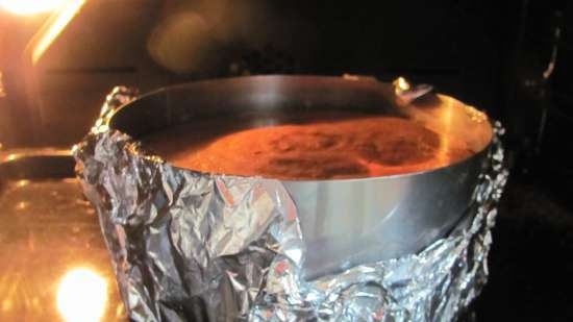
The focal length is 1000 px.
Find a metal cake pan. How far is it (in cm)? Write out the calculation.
Position in the image: (338, 201)
Edge pixels: (144, 95), (469, 204)
Span in pixels = sqrt((469 - 144)**2 + (204 - 95)**2) = 343 px
Physical span ~ 20.5 cm
Distance = focal length * physical span / span in pixels = 1000 * 20.5 / 343 = 59.8 cm
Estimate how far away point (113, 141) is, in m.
0.597
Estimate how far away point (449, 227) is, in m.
0.600
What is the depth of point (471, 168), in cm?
59.2
